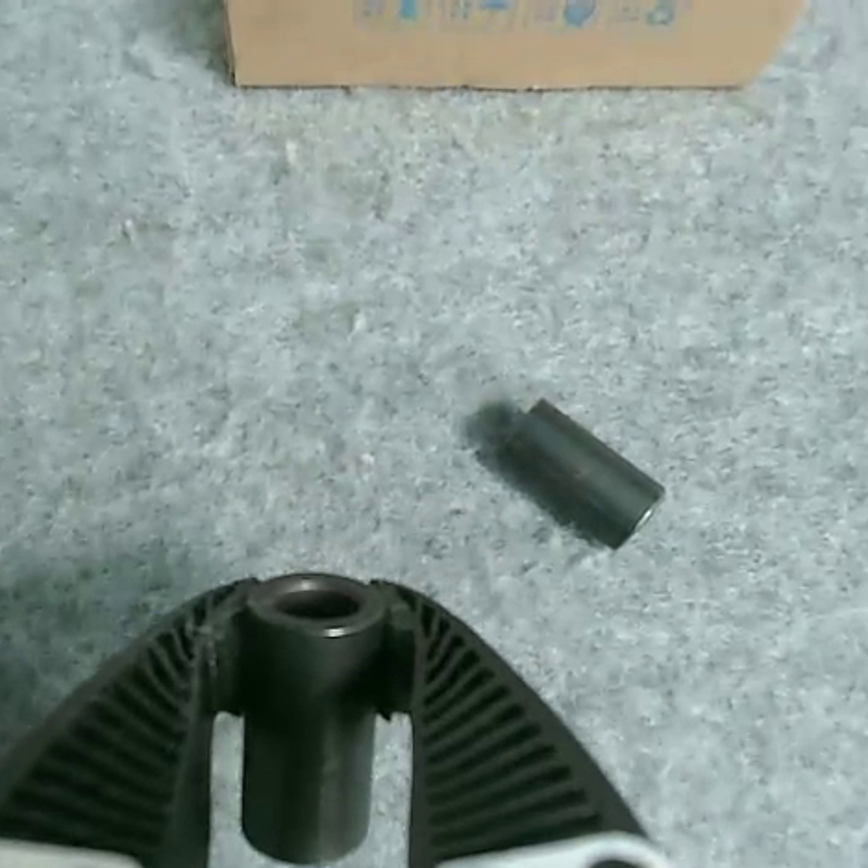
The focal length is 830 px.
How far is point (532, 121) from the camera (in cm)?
23.5
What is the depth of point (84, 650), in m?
0.171
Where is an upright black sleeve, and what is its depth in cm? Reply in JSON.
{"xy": [308, 759], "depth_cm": 11.4}
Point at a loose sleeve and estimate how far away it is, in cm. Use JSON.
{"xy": [591, 474], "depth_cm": 17.9}
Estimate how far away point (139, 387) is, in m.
0.195
